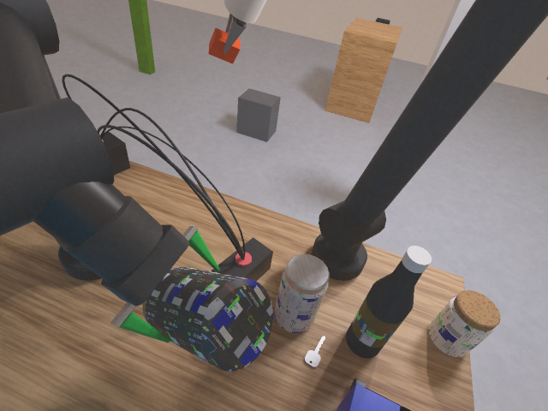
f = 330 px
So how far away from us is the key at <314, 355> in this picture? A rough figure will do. About 21 inches
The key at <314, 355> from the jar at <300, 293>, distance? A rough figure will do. About 5 inches
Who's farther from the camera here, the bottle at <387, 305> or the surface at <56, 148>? The bottle at <387, 305>
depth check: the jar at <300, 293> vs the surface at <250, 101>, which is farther The surface at <250, 101>
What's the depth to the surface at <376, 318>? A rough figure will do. About 18 inches
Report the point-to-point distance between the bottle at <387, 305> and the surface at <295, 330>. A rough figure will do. About 7 inches
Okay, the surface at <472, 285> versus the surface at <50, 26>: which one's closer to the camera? The surface at <50, 26>
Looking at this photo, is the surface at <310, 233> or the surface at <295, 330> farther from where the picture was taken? The surface at <310, 233>
